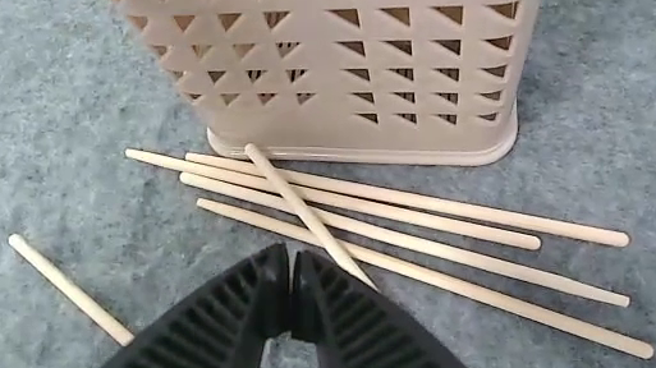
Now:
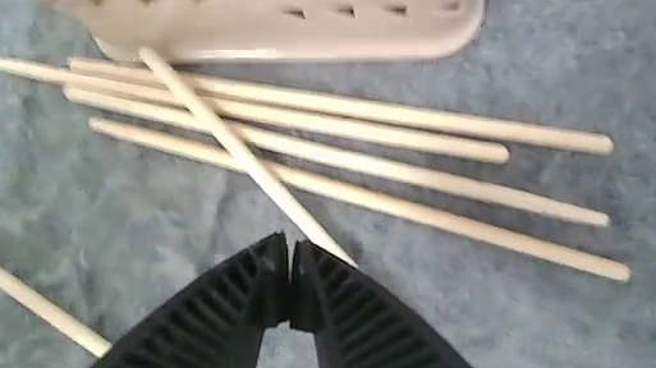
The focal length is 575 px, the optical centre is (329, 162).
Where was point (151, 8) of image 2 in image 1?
[265, 105]
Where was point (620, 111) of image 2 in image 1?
[635, 215]
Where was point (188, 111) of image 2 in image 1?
[279, 196]
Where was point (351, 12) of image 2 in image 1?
[413, 116]
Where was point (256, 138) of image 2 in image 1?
[332, 220]
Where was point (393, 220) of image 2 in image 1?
[442, 293]
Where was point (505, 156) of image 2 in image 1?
[537, 244]
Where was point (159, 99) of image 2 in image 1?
[256, 186]
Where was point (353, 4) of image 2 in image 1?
[416, 109]
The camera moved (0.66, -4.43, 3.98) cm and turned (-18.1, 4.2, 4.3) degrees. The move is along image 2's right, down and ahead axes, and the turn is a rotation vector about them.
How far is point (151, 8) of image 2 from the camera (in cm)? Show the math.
In image 1: (265, 105)
Lens distortion: small
Without the rotation = (265, 105) rotated by (18.1, -4.2, -4.3) degrees = (202, -86)
Disparity in y = -86 − 8 = -94 px
Pixels from centre = -86 − 162 = -248 px
Depth = (focal length × move down − pixels from centre × move ahead) / disparity = (575 × (-4.43) − (-248) × 3.98) / (-94) = (-2547.25 − (-987.04)) / (-94) = -1560.21 / (-94) = 16.6 cm
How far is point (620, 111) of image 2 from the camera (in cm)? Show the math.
In image 1: (635, 215)
Lens distortion: small
Without the rotation = (635, 215) rotated by (18.1, -4.2, -4.3) degrees = (586, 11)
Disparity in y = 11 − 111 = -100 px
Pixels from centre = 11 − 162 = -151 px
Depth = (focal length × move down − pixels from centre × move ahead) / disparity = (575 × (-4.43) − (-151) × 3.98) / (-100) = (-2547.25 − (-600.98)) / (-100) = -1946.27 / (-100) = 19.5 cm
